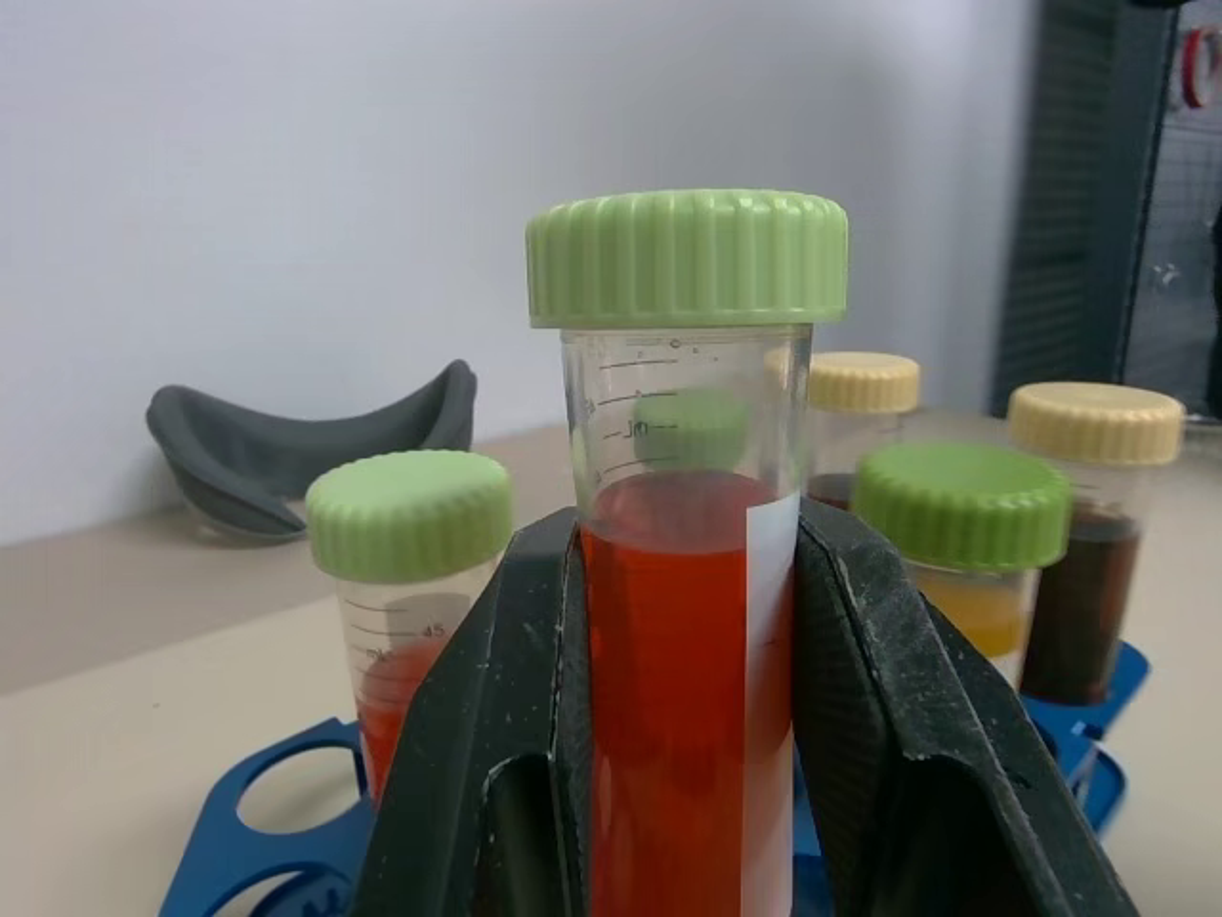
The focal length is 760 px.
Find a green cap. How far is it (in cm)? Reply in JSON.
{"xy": [663, 258], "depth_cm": 6.6}
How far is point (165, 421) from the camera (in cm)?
41.0
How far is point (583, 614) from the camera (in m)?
0.08
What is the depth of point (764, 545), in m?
0.07
